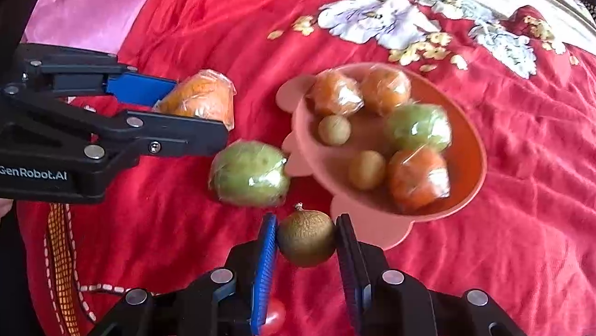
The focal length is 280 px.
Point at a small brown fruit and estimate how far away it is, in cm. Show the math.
Position in the image: (307, 237)
Opposite edges: (286, 259), (328, 215)
Size in the image = √((328 - 286)² + (259 - 215)²) = 61 px
Physical size ≈ 2.5 cm
Distance = focal length × physical size / size in the image = 280 × 2.5 / 61 = 11.5 cm
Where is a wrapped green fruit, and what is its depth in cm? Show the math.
Position in the image: (249, 174)
Opposite edges: (210, 171), (288, 176)
Size in the image = √((288 - 210)² + (176 - 171)²) = 78 px
Physical size ≈ 5.0 cm
Distance = focal length × physical size / size in the image = 280 × 5.0 / 78 = 17.9 cm
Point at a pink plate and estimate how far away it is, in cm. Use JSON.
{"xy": [471, 193], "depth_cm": 15.6}
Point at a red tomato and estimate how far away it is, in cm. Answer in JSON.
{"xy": [273, 317], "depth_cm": 12.9}
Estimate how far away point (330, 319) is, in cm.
13.7
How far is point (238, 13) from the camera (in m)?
0.358
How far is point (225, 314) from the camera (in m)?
0.068
